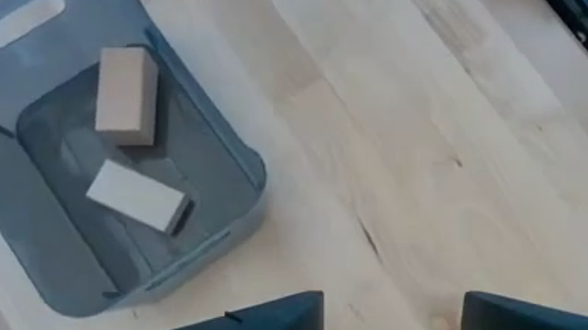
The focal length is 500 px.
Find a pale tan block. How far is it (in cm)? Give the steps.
Position in the image: (127, 66)
Opposite edges: (123, 144), (130, 48)
Size in pixels = sqrt((130 - 123)^2 + (144 - 48)^2) = 96 px
Actual size ≈ 6.7 cm
Depth = focal length * actual size / size in pixels = 500 * 6.7 / 96 = 34.9 cm
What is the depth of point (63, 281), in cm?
29.0
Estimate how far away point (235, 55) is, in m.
0.384
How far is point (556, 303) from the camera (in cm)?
35.2
